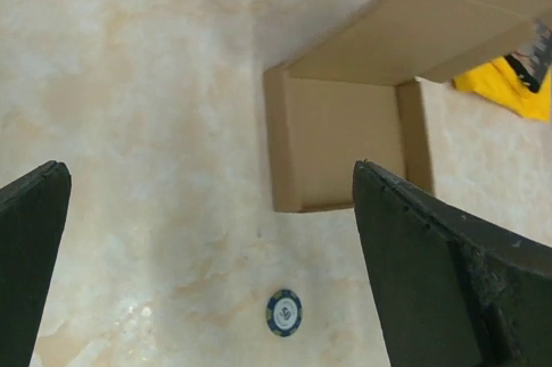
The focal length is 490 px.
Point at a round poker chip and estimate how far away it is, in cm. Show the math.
Pixel: (283, 313)
Edge pixels: (279, 336), (288, 290)
Span in pixels = sqrt((288 - 279)**2 + (336 - 290)**2) = 47 px
True span ~ 3.9 cm
Depth = focal length * true span / span in pixels = 490 * 3.9 / 47 = 40.7 cm
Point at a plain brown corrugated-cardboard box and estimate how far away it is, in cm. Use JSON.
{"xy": [451, 17], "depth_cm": 40.6}
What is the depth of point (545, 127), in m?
0.749
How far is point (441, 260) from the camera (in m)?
0.092
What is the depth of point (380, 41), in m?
0.423
